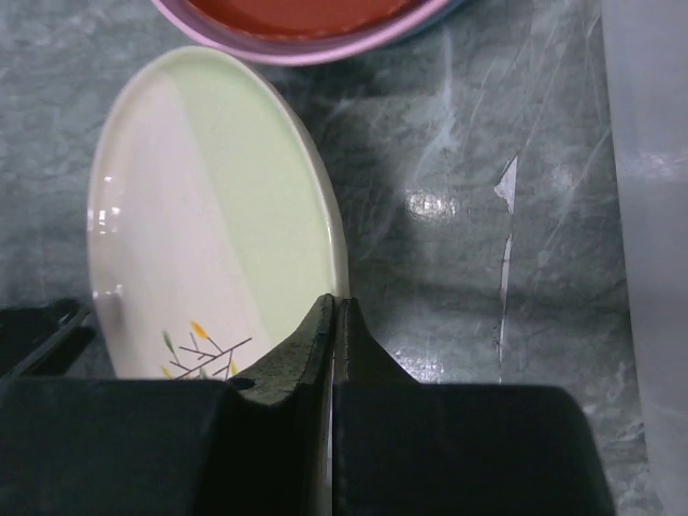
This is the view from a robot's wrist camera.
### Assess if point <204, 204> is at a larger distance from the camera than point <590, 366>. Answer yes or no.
Yes.

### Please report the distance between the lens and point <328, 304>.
13.3 centimeters.

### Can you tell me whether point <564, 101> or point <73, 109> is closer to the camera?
Point <564, 101>.

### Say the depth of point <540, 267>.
20.1 centimeters.

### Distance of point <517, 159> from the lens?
20.1 centimeters.

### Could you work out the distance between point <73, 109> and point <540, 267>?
30.7 centimeters.

